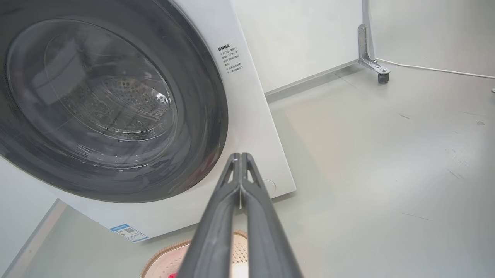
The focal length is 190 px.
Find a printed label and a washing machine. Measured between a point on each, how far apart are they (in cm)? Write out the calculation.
Printed label: pixel (227, 50), depth ~ 33.7 cm
Washing machine: pixel (133, 101), depth ~ 42.1 cm
Offset in the image plane ~ 22.9 cm
Depth offset = 42.1 - 33.7 = 8.4 cm
Total distance = sqrt(offset in the image plane**2 + depth offset**2) = sqrt(22.9**2 + 8.4**2) = 24.4 cm
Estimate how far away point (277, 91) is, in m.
1.07
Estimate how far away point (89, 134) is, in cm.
45.0
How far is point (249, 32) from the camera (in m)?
0.86
